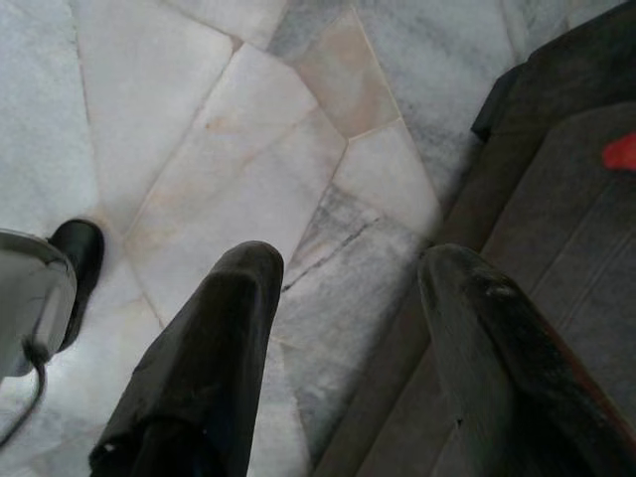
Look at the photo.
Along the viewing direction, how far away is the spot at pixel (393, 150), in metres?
0.700 metres

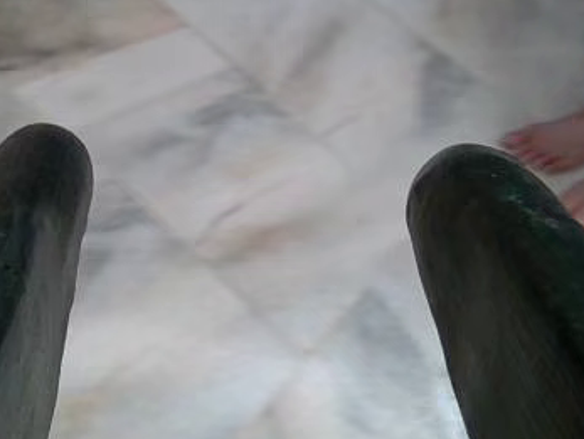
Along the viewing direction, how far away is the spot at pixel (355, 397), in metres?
0.843 metres

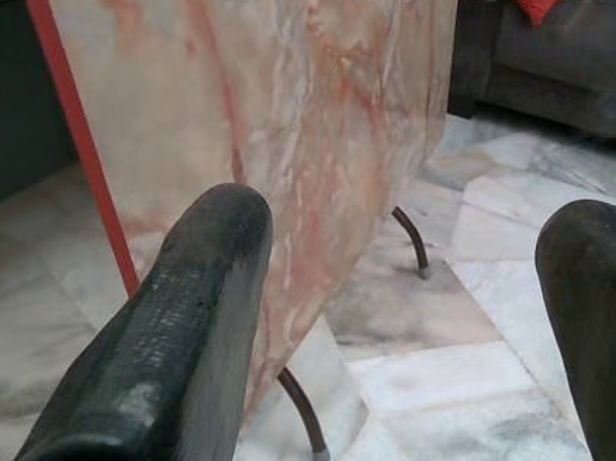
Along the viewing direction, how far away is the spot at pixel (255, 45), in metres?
0.514 metres

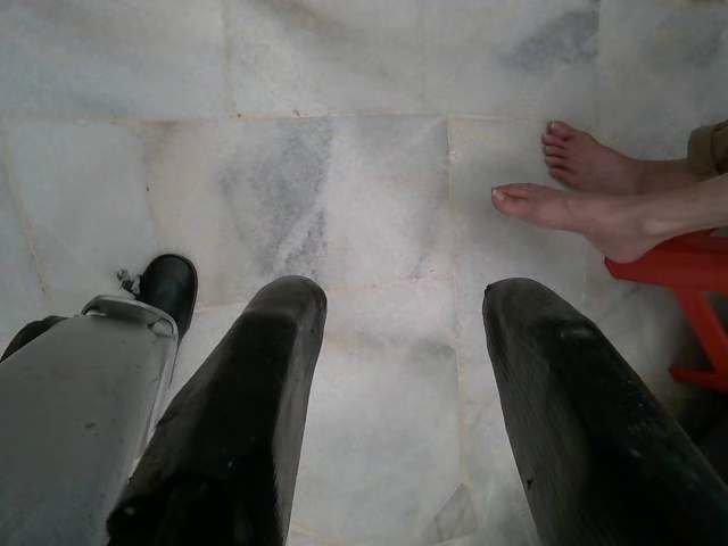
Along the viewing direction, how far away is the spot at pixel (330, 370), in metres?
0.683 metres

